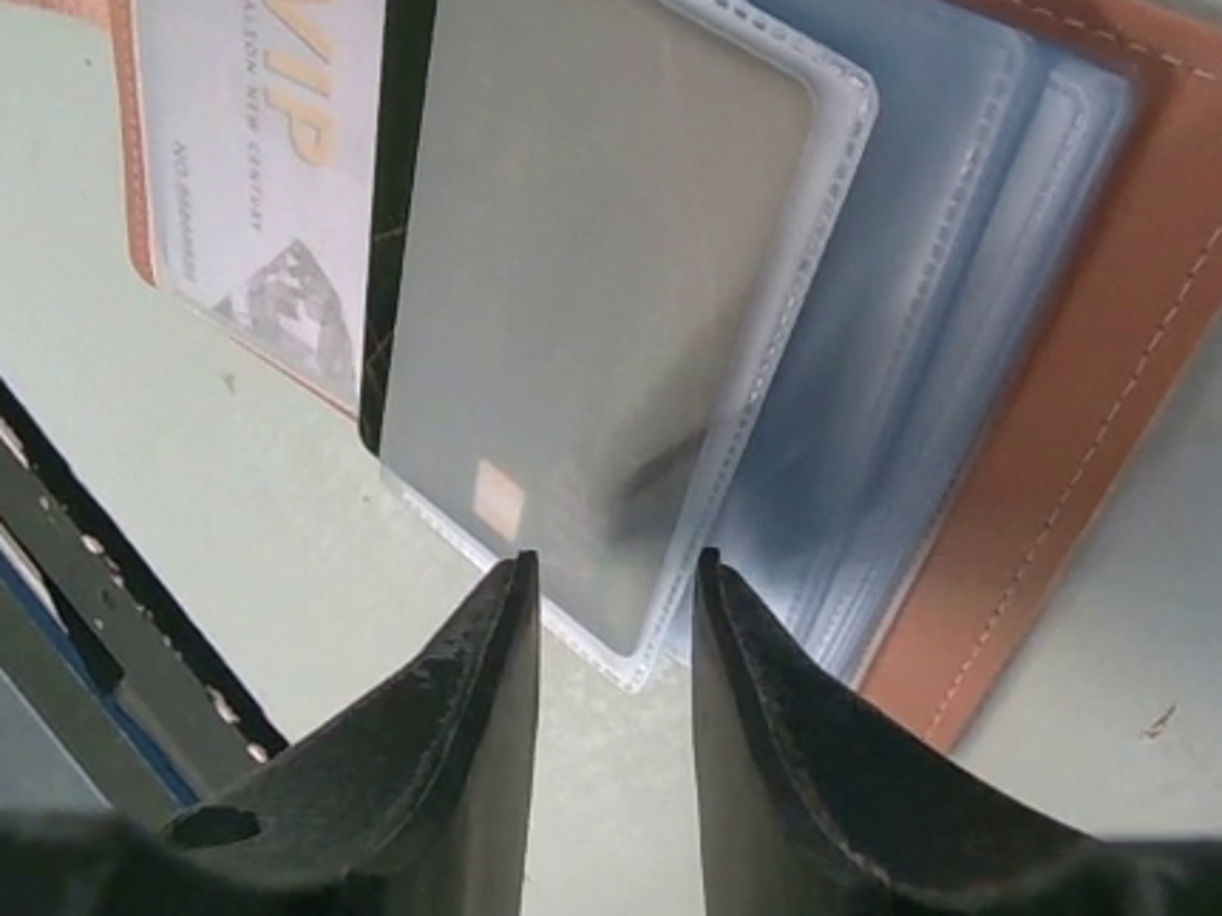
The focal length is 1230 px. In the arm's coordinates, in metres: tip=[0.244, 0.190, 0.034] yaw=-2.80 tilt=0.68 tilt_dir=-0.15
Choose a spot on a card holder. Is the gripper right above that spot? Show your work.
Card holder: pixel (1220, 148)
Going straight down, the gripper lands at: (639, 560)
Gap right in the image: about 0.050 m
Gap up in the image: about 0.060 m
Image right, in the arm's axes = (cos(yaw), sin(yaw)) = (cos(-2.80), sin(-2.80)) = (-0.942, -0.335)
Image up, in the arm's axes = (-sin(yaw), cos(yaw)) = (0.335, -0.942)
Move = gap right * image right + gap up * image up = 0.050 * (-0.942, -0.335) + 0.060 * (0.335, -0.942) = (-0.027, -0.073) m
Target = tip + move = (0.244, 0.190) + (-0.027, -0.073) = (0.217, 0.117) m
Distance to move = sqrt((-0.027)^2 + (-0.073)^2) = 0.078 m
Lined up (within 0.02 m)? 0.078 >= 0.02, so no
